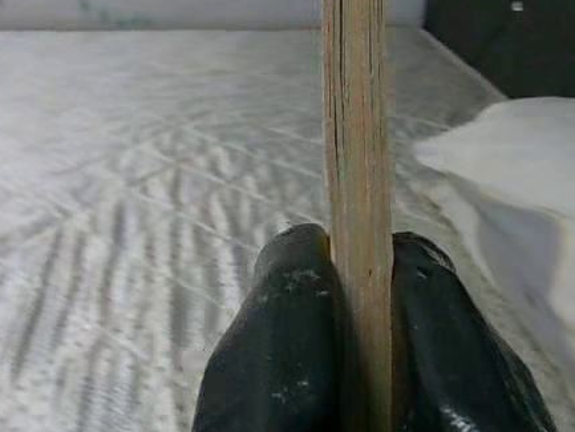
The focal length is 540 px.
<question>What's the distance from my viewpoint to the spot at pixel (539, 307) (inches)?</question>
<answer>19.6</answer>
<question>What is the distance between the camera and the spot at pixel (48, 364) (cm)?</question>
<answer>50.6</answer>
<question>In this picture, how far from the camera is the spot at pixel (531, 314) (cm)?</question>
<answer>51.9</answer>
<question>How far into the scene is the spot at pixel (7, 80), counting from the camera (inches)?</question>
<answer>41.0</answer>
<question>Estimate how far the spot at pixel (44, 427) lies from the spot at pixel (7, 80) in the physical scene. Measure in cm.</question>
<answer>79.7</answer>
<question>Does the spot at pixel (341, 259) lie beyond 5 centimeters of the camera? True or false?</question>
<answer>True.</answer>
